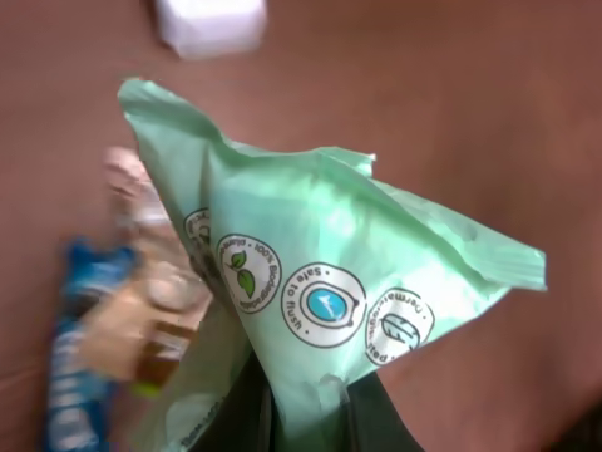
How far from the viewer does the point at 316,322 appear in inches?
2.90

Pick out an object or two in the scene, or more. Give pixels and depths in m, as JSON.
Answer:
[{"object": "pale green packet", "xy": [325, 283], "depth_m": 0.075}]

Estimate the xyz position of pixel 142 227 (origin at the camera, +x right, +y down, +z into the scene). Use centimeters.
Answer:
(-13.6, 0.2, 34.7)

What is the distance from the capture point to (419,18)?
509 millimetres

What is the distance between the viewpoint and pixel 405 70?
49.4cm

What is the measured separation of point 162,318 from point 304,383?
297 mm

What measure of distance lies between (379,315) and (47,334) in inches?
14.17

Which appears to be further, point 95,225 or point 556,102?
point 556,102

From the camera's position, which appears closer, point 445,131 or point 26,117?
point 26,117

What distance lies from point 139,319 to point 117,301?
0.075ft

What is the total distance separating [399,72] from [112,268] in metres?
0.385

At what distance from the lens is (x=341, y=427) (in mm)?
65

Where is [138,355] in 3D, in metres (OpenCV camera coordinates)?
(-0.128, 0.102, 0.319)

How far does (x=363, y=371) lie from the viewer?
0.074 meters

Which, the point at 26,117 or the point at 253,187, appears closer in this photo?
the point at 253,187

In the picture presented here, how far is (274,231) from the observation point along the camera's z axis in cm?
7.6

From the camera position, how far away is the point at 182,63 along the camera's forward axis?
1.329ft

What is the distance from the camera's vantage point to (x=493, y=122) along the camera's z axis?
0.532 metres
